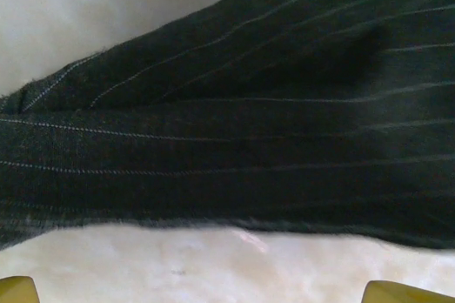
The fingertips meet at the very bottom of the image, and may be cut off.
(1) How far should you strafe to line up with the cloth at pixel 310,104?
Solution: 3.3 cm right
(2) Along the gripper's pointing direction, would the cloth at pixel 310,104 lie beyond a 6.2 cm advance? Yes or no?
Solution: no
